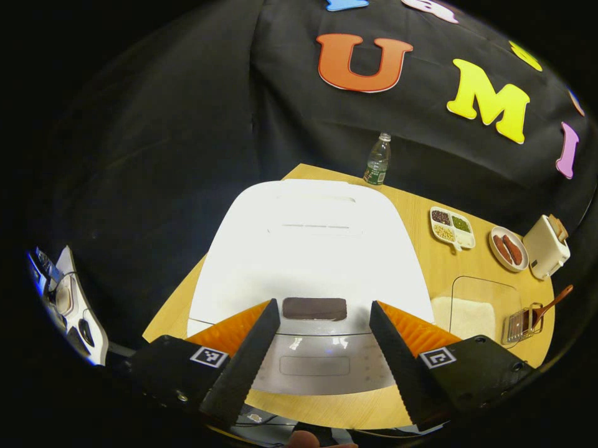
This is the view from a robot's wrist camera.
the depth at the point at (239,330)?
106mm
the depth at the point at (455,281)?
299mm
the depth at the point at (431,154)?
491mm
